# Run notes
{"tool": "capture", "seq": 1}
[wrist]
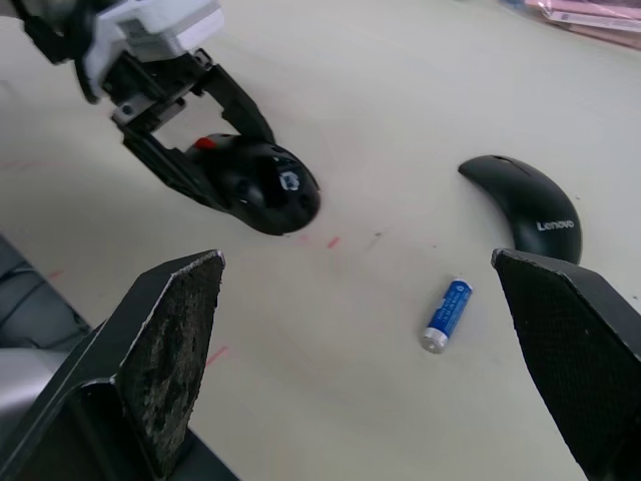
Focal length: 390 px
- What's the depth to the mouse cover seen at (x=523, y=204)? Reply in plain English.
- Its depth is about 26.1 cm.
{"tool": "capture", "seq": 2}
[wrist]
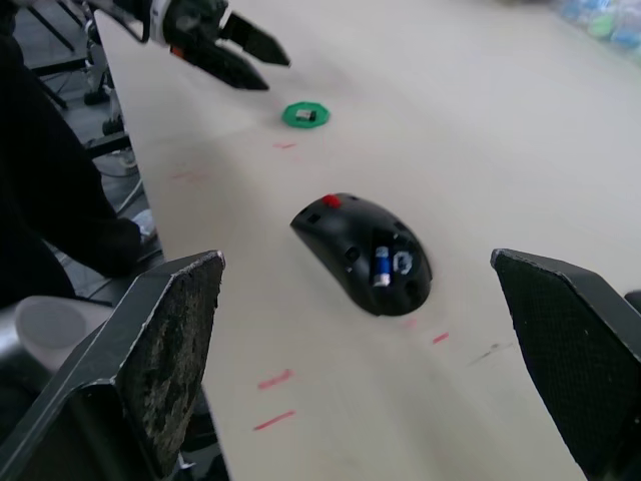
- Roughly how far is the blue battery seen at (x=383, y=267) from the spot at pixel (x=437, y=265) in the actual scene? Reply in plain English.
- Close to 6.6 cm.
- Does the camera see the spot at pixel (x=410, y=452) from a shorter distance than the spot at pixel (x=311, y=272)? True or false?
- True.
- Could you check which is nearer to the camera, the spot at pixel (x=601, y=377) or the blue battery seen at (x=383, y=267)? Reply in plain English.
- The spot at pixel (x=601, y=377) is the nearer one.
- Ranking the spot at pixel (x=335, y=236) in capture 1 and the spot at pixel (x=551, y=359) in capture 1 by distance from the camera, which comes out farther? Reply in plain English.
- It's the spot at pixel (x=335, y=236) in capture 1.
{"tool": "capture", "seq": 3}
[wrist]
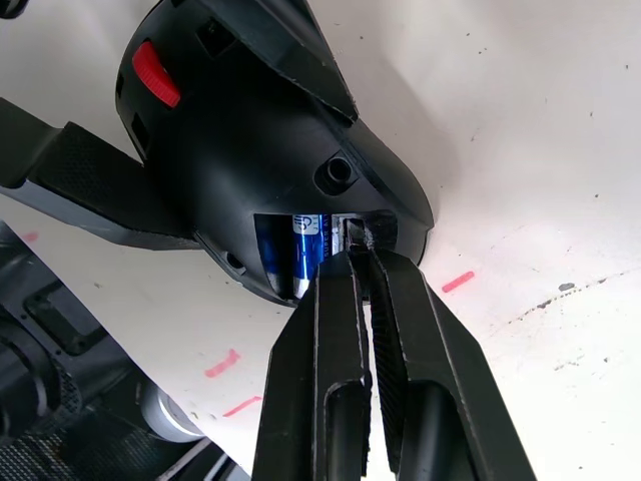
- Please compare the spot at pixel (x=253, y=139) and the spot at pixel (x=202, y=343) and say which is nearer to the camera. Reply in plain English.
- The spot at pixel (x=253, y=139) is nearer.
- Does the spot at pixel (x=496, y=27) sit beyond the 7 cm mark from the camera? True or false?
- True.
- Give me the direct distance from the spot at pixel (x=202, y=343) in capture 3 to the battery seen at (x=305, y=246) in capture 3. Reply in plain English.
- roughly 8.7 cm
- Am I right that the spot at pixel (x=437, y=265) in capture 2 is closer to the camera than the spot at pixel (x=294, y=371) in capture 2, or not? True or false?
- False.
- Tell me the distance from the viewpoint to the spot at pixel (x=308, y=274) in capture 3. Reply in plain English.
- The camera is 11.4 cm from the spot at pixel (x=308, y=274) in capture 3.
